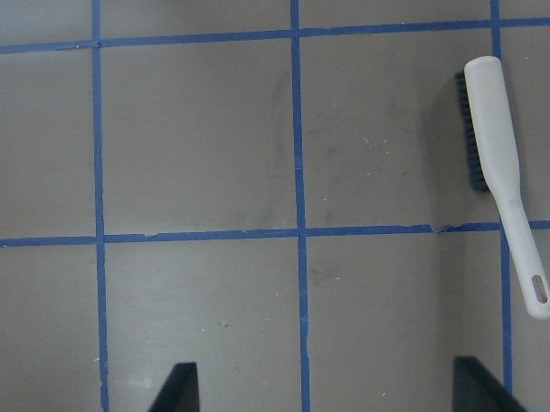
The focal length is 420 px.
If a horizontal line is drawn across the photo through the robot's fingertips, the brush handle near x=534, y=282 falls above it.
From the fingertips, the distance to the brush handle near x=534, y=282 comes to 33.6 centimetres.
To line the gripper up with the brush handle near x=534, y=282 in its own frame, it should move 22.3 centimetres to the right and 3.1 centimetres down.
